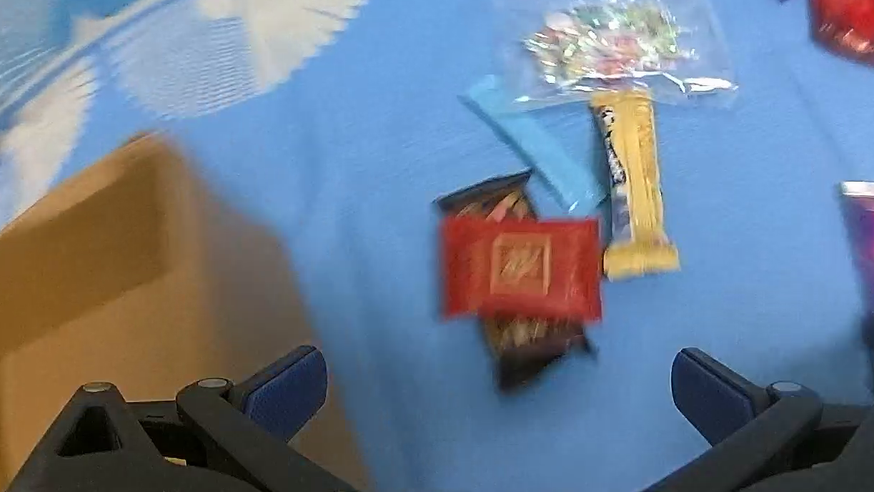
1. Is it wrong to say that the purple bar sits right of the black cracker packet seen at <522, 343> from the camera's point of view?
no
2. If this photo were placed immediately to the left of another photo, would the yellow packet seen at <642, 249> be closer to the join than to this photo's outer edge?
yes
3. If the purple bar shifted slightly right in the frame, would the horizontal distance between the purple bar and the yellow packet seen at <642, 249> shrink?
no
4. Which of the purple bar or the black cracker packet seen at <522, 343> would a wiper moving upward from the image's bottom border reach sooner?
the black cracker packet
